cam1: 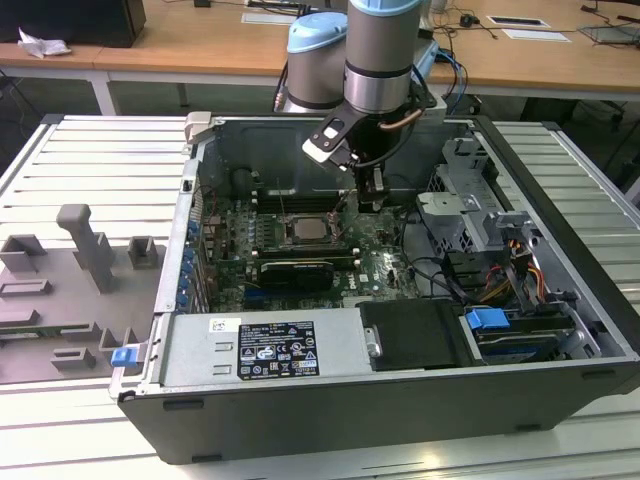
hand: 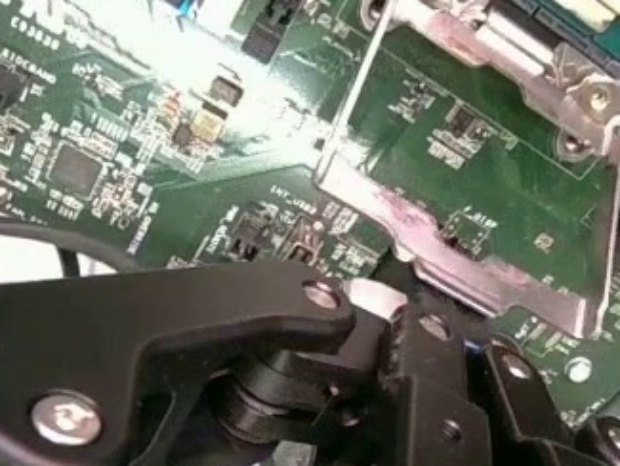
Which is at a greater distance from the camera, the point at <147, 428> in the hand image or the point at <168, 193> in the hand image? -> The point at <168, 193> in the hand image is more distant.
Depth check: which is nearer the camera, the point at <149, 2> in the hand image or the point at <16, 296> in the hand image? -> Looks like the point at <16, 296> in the hand image.
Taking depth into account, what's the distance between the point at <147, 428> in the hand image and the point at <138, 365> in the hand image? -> Around 1.6 centimeters, point to point.
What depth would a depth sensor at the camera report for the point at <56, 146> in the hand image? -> Its depth is about 19.7 centimeters.
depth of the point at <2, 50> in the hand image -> Estimated at 18.7 centimeters.
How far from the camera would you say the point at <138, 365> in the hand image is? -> Looks like 8.2 centimeters.
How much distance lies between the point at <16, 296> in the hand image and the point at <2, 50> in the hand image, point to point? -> About 12.2 centimeters apart.
